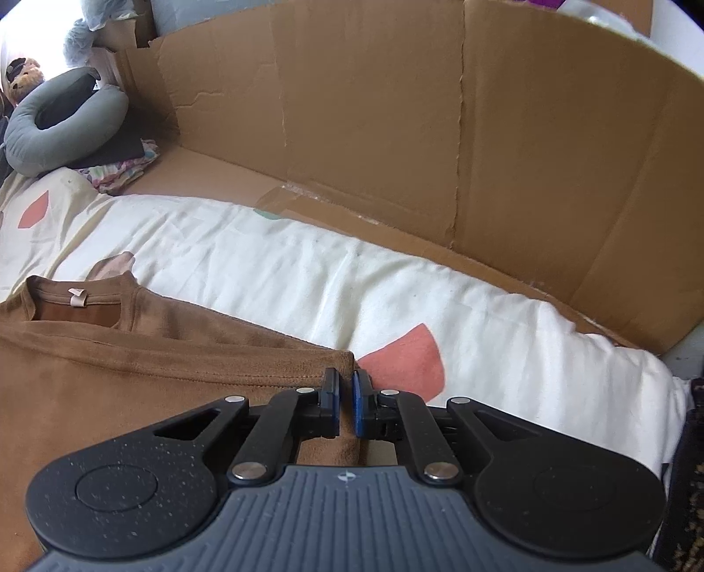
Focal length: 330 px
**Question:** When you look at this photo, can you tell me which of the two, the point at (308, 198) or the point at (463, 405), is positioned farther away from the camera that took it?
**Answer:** point at (308, 198)

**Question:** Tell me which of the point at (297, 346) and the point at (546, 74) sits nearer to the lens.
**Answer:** point at (546, 74)

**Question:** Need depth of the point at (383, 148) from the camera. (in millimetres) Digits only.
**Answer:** 263

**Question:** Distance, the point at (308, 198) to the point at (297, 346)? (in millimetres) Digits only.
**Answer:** 210

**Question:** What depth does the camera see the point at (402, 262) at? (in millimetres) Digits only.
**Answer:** 259

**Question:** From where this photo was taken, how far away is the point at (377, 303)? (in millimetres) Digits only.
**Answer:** 235

